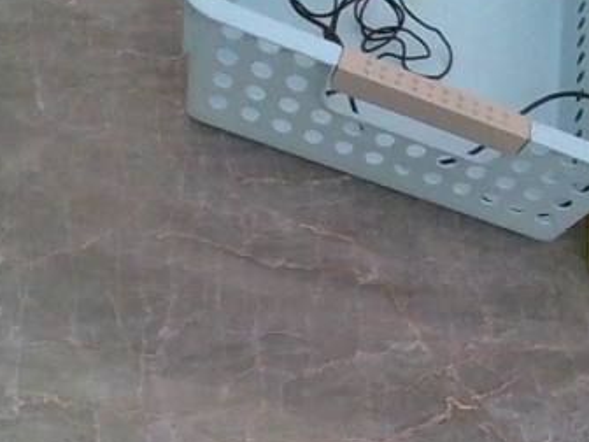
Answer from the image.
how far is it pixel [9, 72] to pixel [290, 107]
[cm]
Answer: 12.7cm.
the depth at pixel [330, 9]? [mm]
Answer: 385mm.
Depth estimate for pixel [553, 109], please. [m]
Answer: 0.387m.
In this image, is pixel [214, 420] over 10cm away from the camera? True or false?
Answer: True.
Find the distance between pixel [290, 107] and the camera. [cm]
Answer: 30.0cm.
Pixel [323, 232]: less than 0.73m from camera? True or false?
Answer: True.
